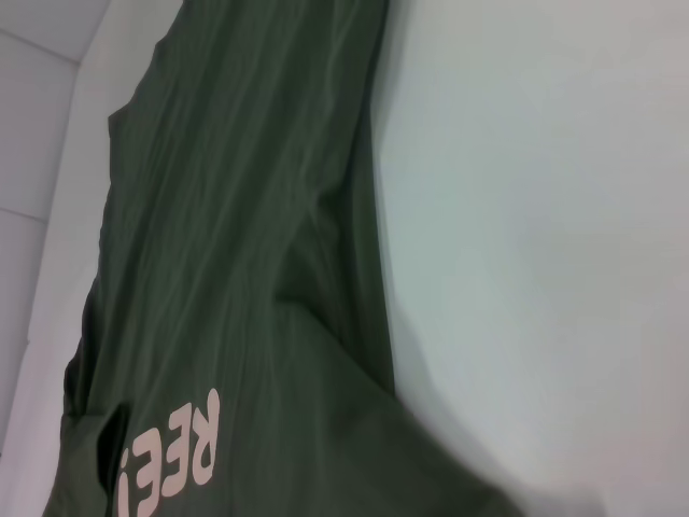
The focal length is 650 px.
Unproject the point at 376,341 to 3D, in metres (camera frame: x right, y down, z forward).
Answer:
(0.011, 0.035, 0.282)

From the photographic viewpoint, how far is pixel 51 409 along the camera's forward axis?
74.1 centimetres

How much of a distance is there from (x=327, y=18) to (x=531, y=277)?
0.243 m

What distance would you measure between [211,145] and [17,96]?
85.1cm

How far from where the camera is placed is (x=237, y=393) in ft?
1.157

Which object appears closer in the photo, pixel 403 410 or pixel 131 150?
pixel 403 410

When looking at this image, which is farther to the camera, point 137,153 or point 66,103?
point 66,103

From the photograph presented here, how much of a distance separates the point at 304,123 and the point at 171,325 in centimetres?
17.6

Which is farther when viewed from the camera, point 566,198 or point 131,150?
point 131,150

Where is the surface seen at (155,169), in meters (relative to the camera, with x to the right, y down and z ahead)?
(-0.185, -0.088, 0.623)

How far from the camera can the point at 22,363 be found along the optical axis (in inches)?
38.48

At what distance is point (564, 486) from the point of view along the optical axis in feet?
0.666

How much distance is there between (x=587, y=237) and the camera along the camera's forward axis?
21.8 cm

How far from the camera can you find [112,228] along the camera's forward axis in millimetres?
703

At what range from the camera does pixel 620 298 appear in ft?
0.670

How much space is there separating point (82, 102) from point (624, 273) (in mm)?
1116

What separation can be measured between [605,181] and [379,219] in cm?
11.4

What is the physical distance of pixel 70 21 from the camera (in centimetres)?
119.4

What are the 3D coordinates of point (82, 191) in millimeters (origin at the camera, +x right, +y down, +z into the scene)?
(-382, -101, 938)

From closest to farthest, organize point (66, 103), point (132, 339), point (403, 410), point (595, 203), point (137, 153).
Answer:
point (595, 203) → point (403, 410) → point (132, 339) → point (137, 153) → point (66, 103)

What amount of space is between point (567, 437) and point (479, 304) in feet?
0.197

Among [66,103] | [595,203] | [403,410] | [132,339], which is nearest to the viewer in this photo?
[595,203]

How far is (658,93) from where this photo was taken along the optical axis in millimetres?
210
